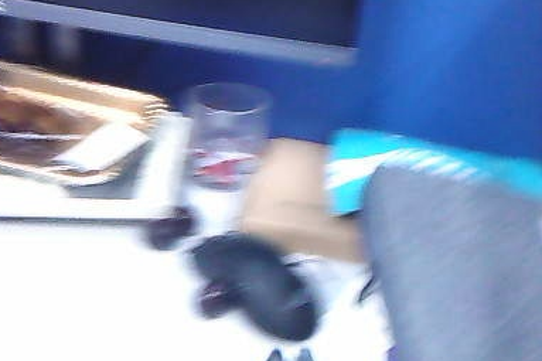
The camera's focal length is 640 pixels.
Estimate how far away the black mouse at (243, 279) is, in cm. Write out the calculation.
Physical span ≈ 10.7 cm
Edge pixels: (192, 263), (315, 303)
Span in the image = √((315 − 192)² + (303 − 263)²) = 129 px
Depth = focal length × physical span / span in the image = 640 × 10.7 / 129 = 53.1 cm
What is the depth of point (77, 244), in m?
0.543
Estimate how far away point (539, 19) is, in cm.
65.8
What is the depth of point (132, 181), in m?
0.567
